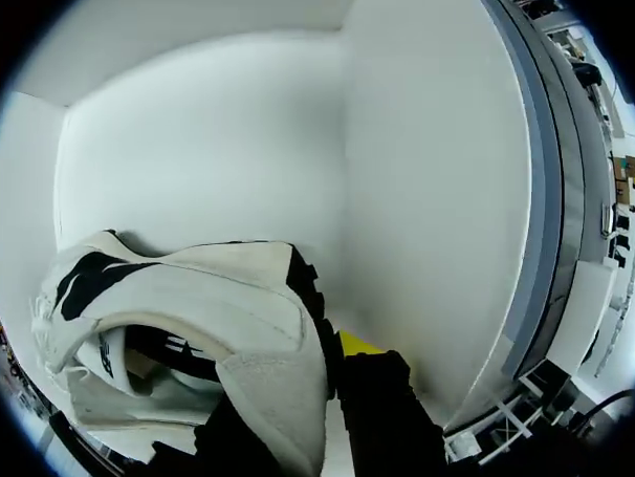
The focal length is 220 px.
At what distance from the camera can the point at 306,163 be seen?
158 mm

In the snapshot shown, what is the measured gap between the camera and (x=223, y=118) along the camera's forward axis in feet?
0.475

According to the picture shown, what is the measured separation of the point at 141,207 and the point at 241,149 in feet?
0.335

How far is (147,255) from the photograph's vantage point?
15.2 cm

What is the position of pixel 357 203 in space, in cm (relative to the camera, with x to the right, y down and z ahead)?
(2.6, -2.3, 14.3)

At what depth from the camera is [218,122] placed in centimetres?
14.5

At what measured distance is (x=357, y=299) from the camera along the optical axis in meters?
0.150

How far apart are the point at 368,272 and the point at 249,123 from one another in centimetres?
13.8

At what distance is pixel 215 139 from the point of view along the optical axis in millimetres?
147

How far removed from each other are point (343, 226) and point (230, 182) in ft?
0.303

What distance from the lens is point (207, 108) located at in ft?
0.464

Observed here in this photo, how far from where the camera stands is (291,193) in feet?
0.526

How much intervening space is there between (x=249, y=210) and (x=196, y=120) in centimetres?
9.1

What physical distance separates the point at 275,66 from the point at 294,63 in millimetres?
17

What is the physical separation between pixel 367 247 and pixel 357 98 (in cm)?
10.2

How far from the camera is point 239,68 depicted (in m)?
0.138

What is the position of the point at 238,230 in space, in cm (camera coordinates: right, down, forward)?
(-6.0, -0.7, 15.9)

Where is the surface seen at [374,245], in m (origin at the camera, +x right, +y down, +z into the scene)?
(0.032, 0.004, 0.121)
